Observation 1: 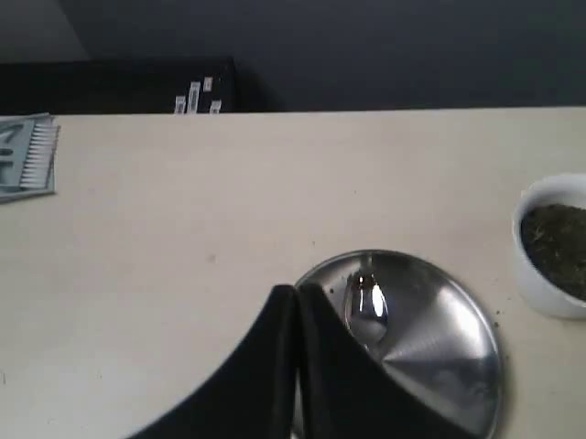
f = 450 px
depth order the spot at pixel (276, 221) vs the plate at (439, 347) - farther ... The spot at pixel (276, 221).
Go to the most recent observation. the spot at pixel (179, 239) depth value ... 47.6 cm.
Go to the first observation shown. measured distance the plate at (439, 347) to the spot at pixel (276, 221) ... 19.9 cm.
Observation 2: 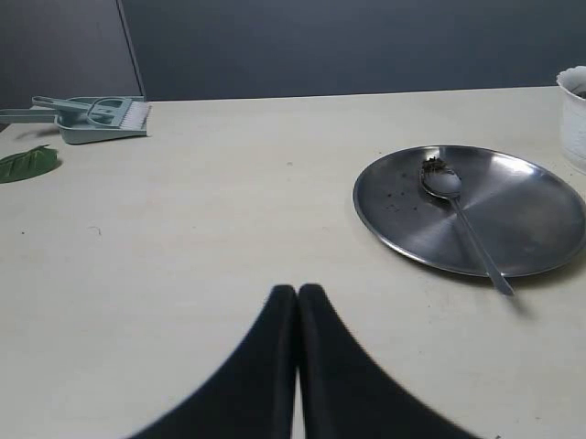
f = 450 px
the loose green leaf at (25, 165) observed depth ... 52.9 cm.
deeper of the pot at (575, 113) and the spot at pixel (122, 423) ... The pot at (575, 113).
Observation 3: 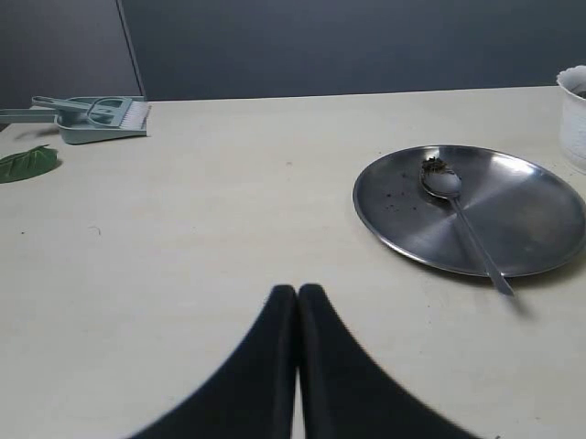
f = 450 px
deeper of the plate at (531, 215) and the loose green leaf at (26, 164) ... The loose green leaf.
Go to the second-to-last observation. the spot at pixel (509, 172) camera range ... 45.3 cm.
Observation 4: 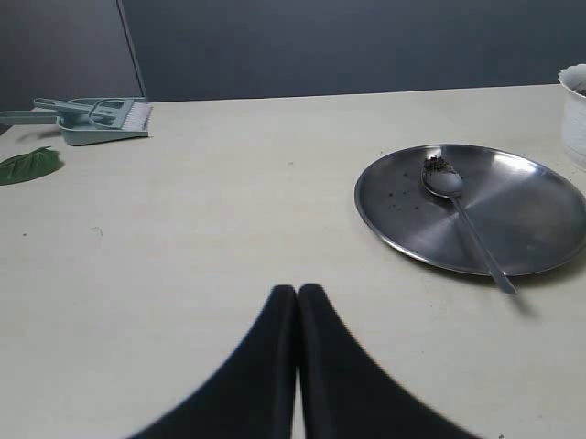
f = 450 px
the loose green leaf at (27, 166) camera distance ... 53.1 cm.
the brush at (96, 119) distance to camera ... 61.1 cm.
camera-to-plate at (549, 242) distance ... 37.5 cm.
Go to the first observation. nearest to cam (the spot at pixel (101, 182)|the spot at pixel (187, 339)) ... The spot at pixel (187, 339).
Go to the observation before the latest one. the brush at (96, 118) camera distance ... 60.8 cm.
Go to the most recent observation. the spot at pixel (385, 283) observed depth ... 35.8 cm.
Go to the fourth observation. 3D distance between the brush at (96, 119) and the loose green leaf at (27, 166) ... 11.5 cm.
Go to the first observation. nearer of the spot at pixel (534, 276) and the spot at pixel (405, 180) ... The spot at pixel (534, 276).
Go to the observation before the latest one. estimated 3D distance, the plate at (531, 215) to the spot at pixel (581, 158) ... 10.8 cm.
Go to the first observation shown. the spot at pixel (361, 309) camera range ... 41.4 cm.
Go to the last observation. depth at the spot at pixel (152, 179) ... 50.5 cm.
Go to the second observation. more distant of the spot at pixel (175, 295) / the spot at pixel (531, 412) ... The spot at pixel (175, 295).
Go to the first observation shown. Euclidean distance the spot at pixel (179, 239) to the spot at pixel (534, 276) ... 33.4 cm.
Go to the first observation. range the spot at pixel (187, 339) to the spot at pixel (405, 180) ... 28.3 cm.
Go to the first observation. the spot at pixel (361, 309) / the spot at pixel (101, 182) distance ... 32.3 cm.
